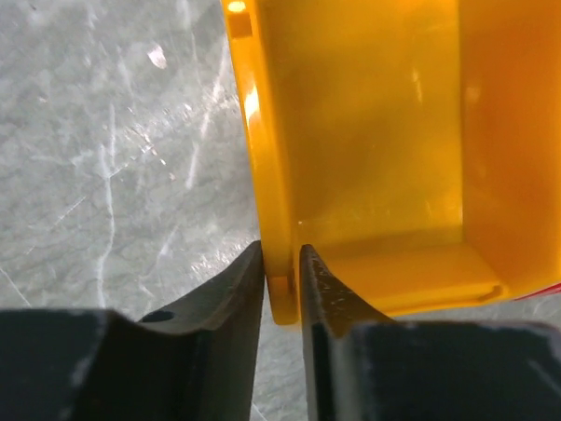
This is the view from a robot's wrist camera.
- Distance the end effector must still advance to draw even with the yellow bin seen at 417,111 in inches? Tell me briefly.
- Looks like 3.2 inches.
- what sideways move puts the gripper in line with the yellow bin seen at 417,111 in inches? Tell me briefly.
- Close to 2.7 inches to the right.
